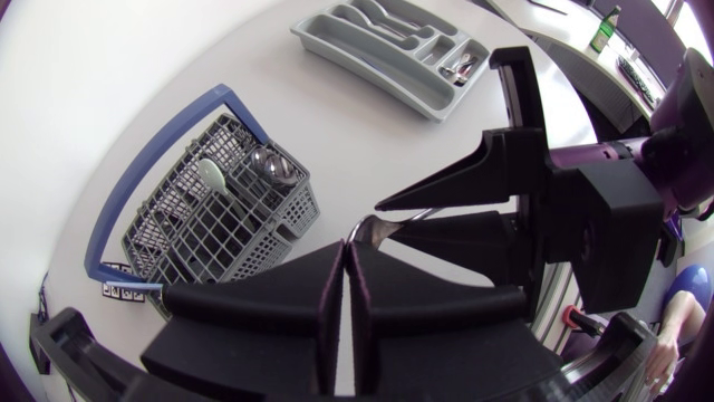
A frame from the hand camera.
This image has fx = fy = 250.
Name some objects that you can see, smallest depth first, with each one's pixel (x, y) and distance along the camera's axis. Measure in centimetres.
- gray dishwasher cutlery basket: [187, 231], 21.8 cm
- gray plastic cutlery tray: [413, 54], 41.2 cm

